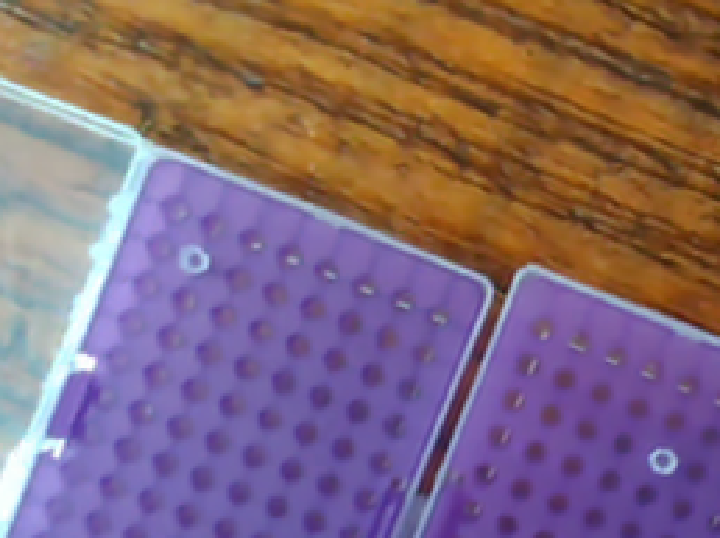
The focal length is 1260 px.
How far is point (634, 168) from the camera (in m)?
0.323
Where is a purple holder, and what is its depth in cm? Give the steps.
Pixel: (277, 347)
Edge pixels: (56, 400), (394, 533)
Apparent size = sqrt((394 - 56)^2 + (533 - 400)^2) = 363 px
Actual size ≈ 7.9 cm
Depth = focal length * actual size / apparent size = 1260 * 7.9 / 363 = 27.4 cm
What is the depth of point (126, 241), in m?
0.278
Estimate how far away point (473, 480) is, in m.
0.280
